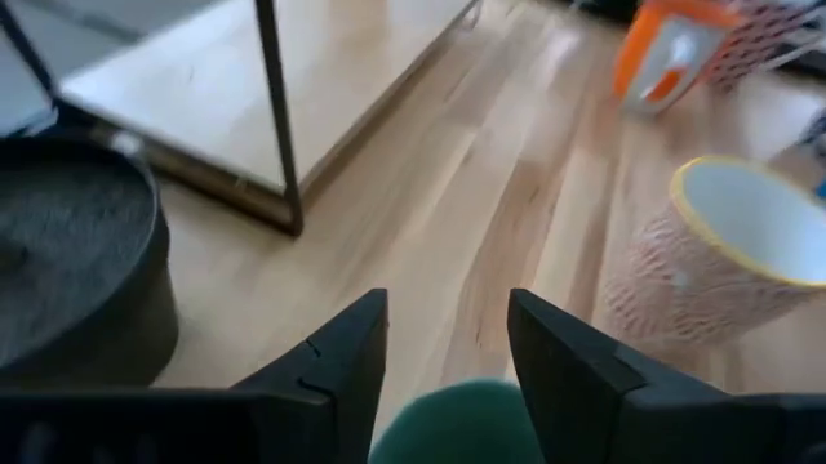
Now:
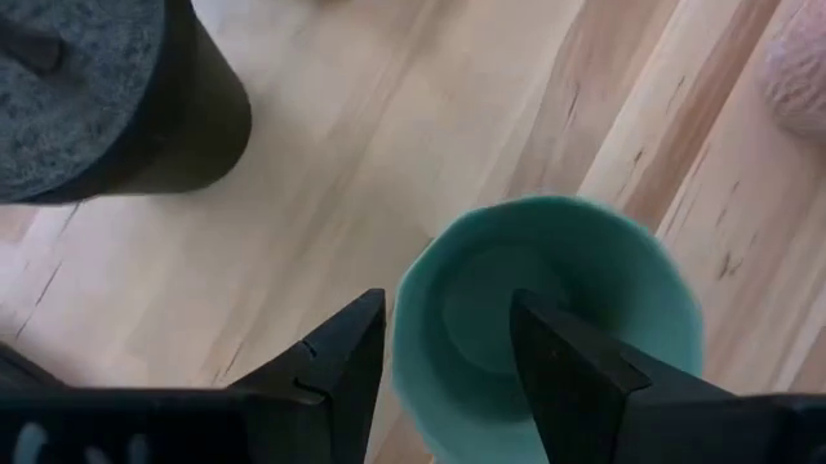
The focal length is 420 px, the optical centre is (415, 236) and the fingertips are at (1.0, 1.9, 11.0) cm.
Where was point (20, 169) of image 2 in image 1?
out of view
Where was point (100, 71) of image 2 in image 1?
[58, 276]
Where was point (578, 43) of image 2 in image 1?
[474, 289]
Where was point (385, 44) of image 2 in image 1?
[318, 286]
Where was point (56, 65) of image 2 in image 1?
[10, 268]
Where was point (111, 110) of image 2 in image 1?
[57, 308]
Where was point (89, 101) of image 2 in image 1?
[33, 298]
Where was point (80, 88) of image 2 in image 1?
[28, 287]
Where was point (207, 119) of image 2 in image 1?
[139, 334]
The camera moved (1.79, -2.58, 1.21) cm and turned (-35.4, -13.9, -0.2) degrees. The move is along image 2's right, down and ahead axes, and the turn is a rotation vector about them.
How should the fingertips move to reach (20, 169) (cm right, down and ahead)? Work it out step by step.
Match in image 1: out of view, so can't triangulate
Depth ~ 14.0 cm
Right of the camera ~ -13.4 cm
Down from the camera ~ -2.3 cm
Offset = (right, down, depth) - fingertips = (-13.4, -2.3, 14.0) - (1.0, 1.9, 11.0) = (-14.4, -4.2, 3.0) cm
If I closed now, would that point be between the fingertips? no
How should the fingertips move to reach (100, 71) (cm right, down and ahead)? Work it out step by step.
Match in image 1: (58, 276)
Lens distortion: small
With the camera's turn undone = (58, 276) rotated by (35.4, 13.9, 0.2) degrees = (174, 8)
Shift in x = 174 - 100 = 74 px
Pixels from centre = 174 - 415 = -241 px
Depth = (focal length * move right - pixels from centre * move ahead) / shift = (420 * 1.79 - (-241) * 1.21) / 74 = (751.8 - (-291.61)) / 74 = 1043.41 / 74 = 14.1 cm
Right of the camera ~ -10.8 cm
Down from the camera ~ -5.6 cm
Offset = (right, down, depth) - fingertips = (-10.8, -5.6, 14.1) - (1.0, 1.9, 11.0) = (-11.8, -7.5, 3.1) cm
If I closed now, would that point be between the fingertips? no
